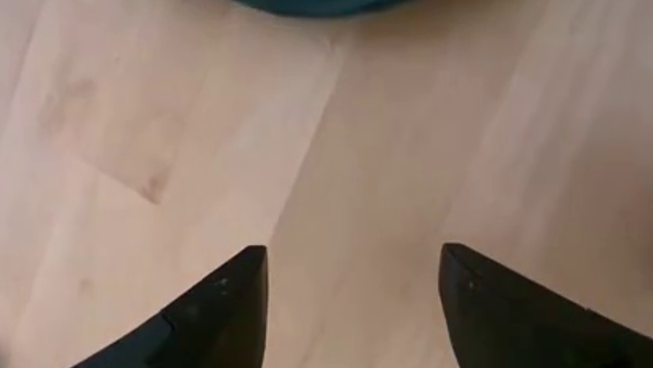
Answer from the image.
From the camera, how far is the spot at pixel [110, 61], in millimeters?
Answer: 198 mm
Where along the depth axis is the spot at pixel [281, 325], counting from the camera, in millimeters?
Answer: 164 mm
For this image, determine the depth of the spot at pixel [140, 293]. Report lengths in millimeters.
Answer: 188 mm
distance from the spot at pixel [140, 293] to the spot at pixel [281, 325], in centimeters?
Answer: 5.9 cm
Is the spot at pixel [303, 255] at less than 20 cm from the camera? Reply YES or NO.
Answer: YES
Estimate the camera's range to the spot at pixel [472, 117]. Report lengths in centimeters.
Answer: 14.2 cm
